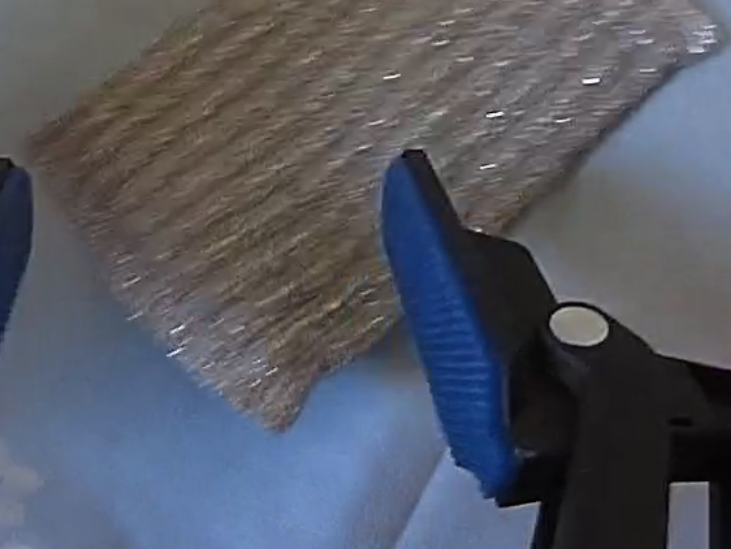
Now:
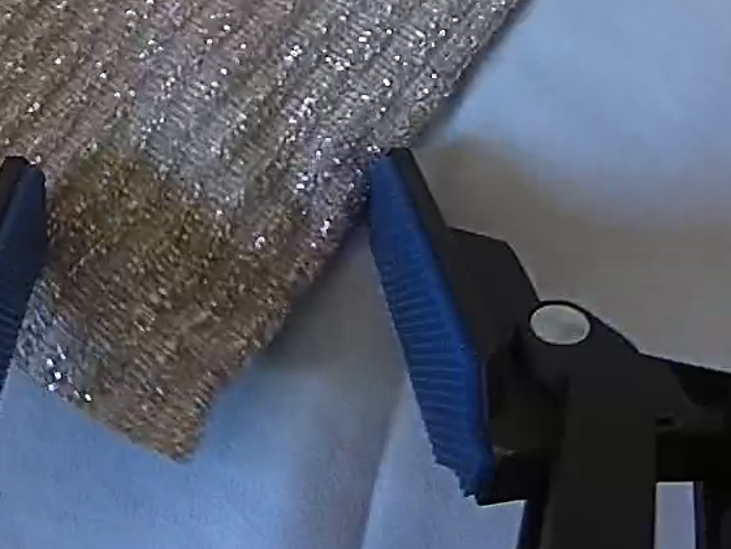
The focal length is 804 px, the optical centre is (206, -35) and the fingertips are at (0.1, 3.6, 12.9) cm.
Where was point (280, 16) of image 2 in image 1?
[429, 82]
